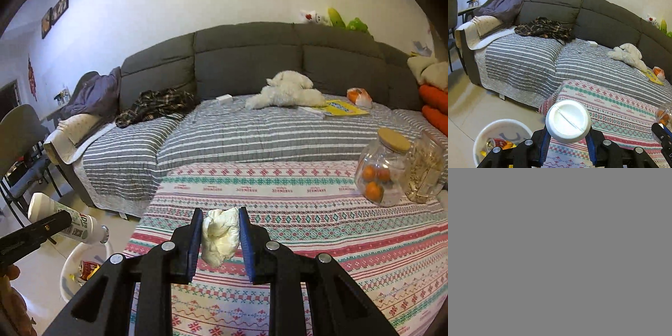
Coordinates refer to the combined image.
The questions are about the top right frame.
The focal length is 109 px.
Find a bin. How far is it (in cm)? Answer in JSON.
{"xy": [480, 142], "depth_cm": 20.4}
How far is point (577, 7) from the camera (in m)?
0.680
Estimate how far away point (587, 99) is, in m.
0.372
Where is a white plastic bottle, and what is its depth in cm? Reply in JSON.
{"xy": [568, 120], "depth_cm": 9.7}
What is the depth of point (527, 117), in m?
0.616
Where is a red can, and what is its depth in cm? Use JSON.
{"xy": [498, 142], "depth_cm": 23.2}
